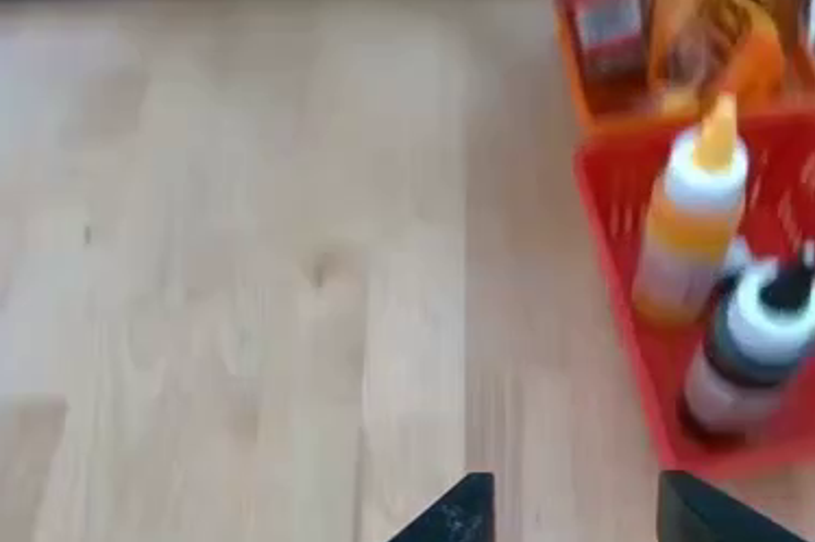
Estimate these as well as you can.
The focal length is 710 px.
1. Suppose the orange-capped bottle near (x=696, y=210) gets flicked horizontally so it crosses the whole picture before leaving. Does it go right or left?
left
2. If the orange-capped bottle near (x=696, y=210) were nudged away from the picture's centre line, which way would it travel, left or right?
right
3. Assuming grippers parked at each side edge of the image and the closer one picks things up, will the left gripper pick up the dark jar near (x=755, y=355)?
no
